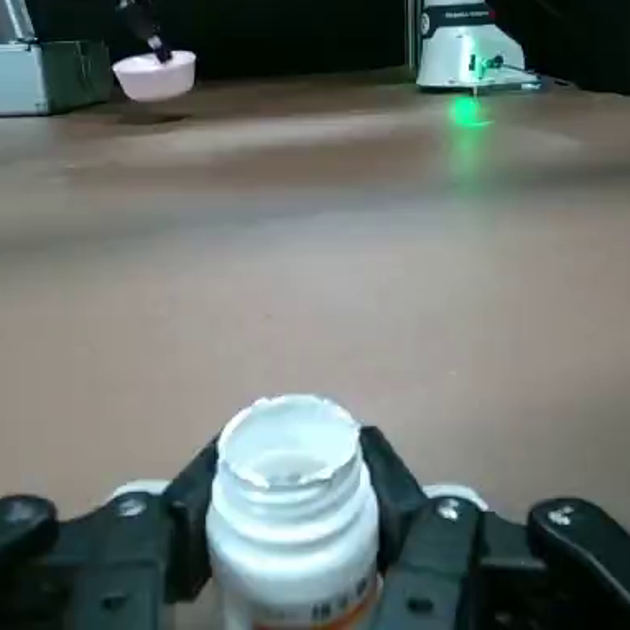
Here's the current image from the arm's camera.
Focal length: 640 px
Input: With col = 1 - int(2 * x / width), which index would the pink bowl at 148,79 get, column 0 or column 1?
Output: Column 1.
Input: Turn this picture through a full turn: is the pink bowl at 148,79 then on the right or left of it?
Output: Left.
